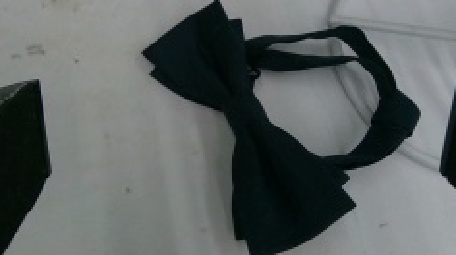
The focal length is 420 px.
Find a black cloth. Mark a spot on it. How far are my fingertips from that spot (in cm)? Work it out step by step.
Where the fingertips would meet: at (232, 103), depth: about 11.2 cm
Black cloth: at (290, 199), depth: about 17.4 cm
Forward = object depth - fingertip depth = 17.4 - 11.2 = 6.2 cm
Right of the fingertips: about 2.9 cm
Down from the fingertips: about 4.4 cm
Total distance = sqrt(forward^2 + right^2 + down^2) = sqrt(6.2^2 + 2.9^2 + 4.4^2) = 8.1 cm
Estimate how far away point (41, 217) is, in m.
0.177
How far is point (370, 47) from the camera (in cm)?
21.0
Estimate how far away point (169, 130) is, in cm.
20.1
